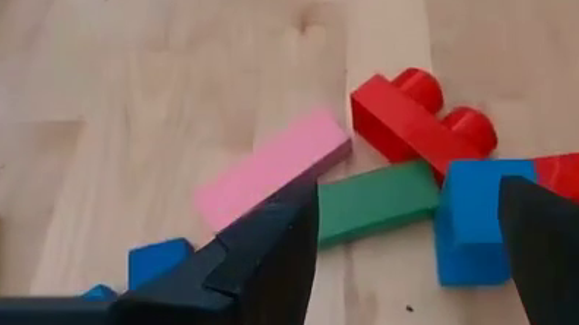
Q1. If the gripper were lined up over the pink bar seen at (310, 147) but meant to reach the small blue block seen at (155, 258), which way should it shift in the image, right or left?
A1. Left.

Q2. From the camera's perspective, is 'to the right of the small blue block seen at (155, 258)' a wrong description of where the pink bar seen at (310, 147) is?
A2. No.

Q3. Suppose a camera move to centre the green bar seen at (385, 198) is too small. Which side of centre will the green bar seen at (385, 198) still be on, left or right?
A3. Right.

